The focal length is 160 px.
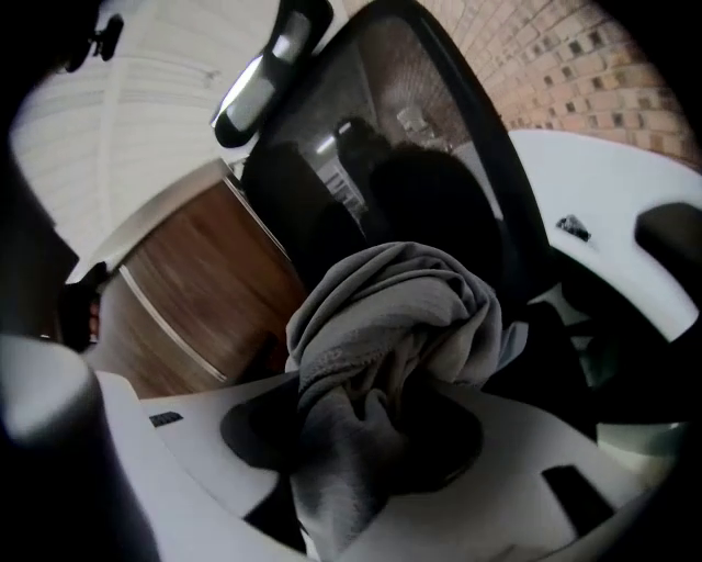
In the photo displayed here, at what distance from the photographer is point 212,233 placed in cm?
31.9

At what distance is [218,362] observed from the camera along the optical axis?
0.996 feet

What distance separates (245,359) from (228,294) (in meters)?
0.163

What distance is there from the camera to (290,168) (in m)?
0.293

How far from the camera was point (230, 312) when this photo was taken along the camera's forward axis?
1.103ft

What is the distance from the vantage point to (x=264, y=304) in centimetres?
38.3

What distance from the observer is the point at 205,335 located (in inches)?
11.66

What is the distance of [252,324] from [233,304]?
68mm

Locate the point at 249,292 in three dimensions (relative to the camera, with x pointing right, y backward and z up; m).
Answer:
(-0.259, -0.365, -0.024)

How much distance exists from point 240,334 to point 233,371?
0.318 feet

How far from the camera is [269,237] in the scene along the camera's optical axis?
1.320ft

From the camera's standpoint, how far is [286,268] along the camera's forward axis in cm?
42.4

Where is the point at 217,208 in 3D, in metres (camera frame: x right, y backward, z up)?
(-0.348, -0.325, 0.190)

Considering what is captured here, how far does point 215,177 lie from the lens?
31.4 centimetres

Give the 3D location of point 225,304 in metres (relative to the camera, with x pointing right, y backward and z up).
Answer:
(-0.307, -0.330, -0.052)
